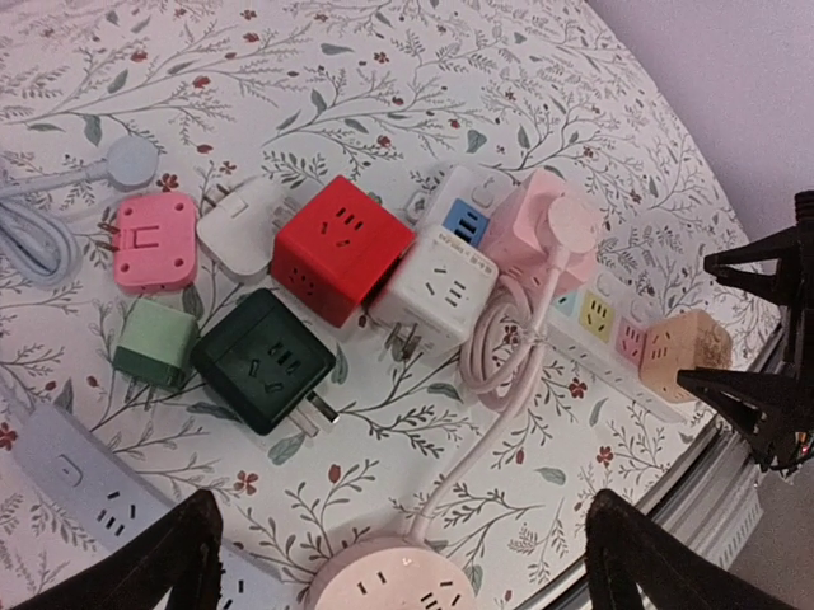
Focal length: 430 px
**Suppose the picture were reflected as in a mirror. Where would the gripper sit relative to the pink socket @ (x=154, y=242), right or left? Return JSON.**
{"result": "left"}

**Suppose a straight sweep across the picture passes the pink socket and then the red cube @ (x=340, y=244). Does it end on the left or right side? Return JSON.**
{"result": "right"}

